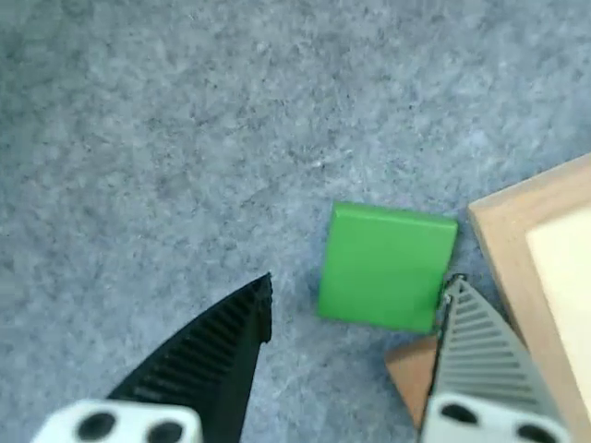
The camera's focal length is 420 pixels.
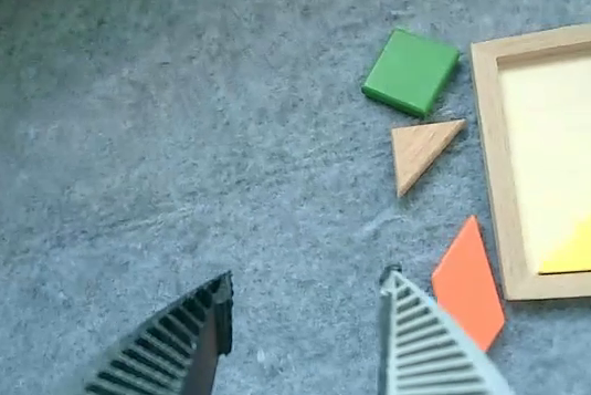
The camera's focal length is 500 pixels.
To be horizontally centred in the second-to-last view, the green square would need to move left.
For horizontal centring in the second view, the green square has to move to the left.
